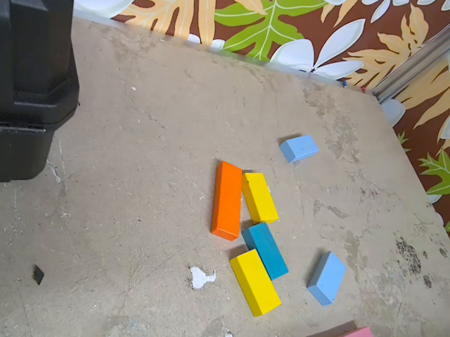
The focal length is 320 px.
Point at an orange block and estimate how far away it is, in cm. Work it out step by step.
Location: (228, 194)
Endpoints: (224, 239), (230, 164)
Size in the image = sqrt((230 - 224)**2 + (239 - 164)**2) = 75 px
True size ~ 9.0 cm
Depth = focal length * true size / size in the image = 320 * 9.0 / 75 = 38.4 cm
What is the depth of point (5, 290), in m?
0.243
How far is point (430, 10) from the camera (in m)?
0.580
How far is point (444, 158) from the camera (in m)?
0.655
